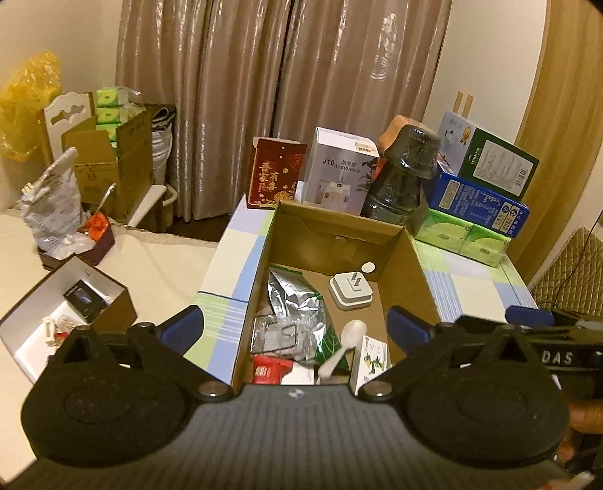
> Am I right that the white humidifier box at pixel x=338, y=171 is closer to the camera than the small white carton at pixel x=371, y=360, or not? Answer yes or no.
No.
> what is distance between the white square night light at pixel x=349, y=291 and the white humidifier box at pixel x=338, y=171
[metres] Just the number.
0.262
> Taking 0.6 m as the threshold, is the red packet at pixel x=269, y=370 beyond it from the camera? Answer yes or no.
No.
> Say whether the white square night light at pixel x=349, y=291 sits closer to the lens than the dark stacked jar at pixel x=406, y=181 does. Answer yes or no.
Yes.
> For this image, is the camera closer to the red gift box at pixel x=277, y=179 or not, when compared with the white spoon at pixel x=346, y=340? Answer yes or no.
No.
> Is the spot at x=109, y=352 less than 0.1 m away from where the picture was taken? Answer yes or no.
Yes.
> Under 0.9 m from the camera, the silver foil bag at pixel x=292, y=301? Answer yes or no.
Yes.
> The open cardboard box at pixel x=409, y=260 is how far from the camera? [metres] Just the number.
0.395
